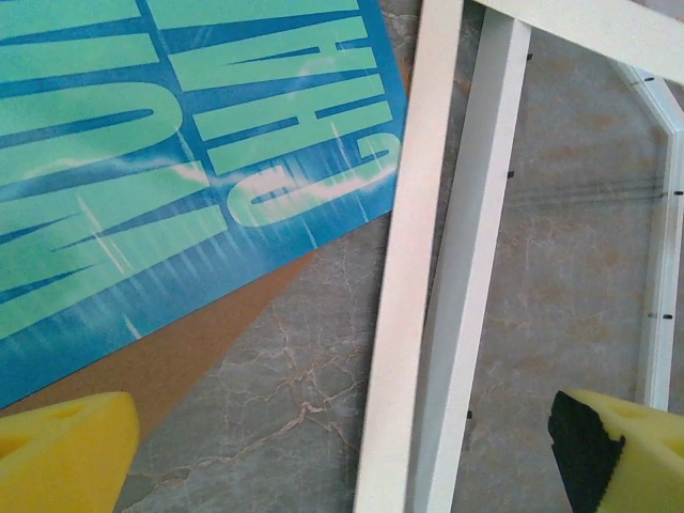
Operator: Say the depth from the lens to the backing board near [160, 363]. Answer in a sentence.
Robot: The distance from the camera to the backing board near [160, 363] is 15.4 cm.
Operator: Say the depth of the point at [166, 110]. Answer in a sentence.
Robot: The distance from the camera to the point at [166, 110] is 15.6 cm.
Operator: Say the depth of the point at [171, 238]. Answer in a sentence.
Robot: The distance from the camera to the point at [171, 238] is 15.6 cm.
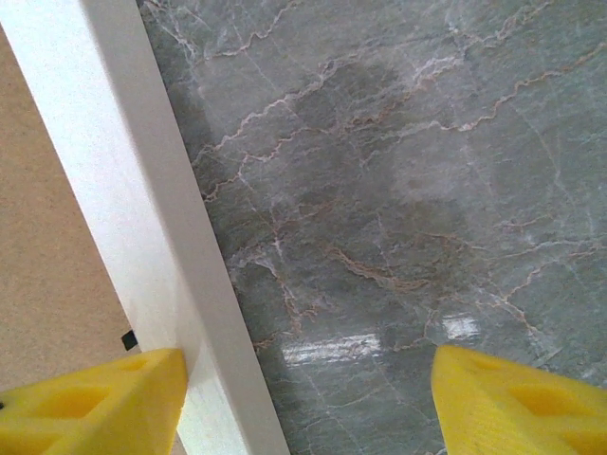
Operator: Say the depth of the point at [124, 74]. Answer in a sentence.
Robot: The distance from the camera to the point at [124, 74] is 7.9 cm.
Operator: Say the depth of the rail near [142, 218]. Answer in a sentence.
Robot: The distance from the camera to the rail near [142, 218] is 8.1 cm.
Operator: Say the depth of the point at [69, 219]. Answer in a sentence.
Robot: The distance from the camera to the point at [69, 219] is 11.3 cm.
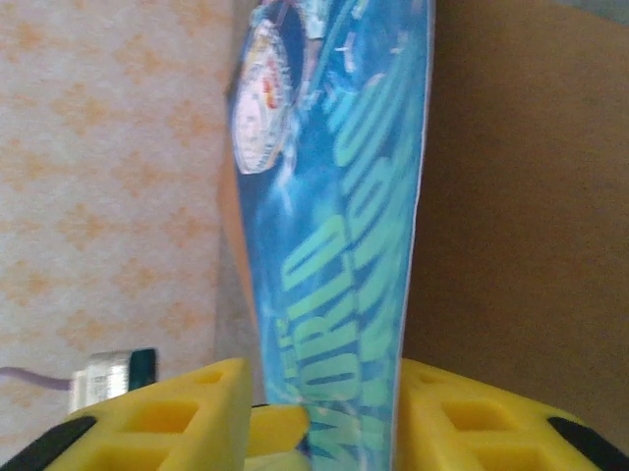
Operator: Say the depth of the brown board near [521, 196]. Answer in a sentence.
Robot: The distance from the camera to the brown board near [521, 196] is 12.8 cm.
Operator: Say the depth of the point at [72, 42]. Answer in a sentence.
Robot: The distance from the camera to the point at [72, 42] is 43.9 cm.
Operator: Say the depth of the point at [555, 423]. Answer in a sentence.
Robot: The distance from the camera to the point at [555, 423] is 6.2 cm.
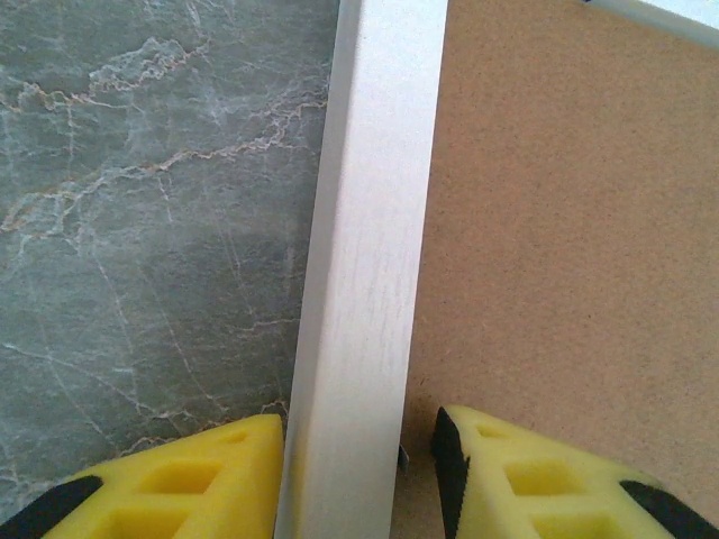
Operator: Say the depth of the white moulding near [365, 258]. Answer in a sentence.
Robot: The distance from the camera to the white moulding near [365, 258] is 8.2 cm.
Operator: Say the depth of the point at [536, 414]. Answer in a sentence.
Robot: The distance from the camera to the point at [536, 414] is 11.1 cm.
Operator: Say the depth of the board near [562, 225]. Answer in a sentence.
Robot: The distance from the camera to the board near [562, 225] is 11.5 cm.
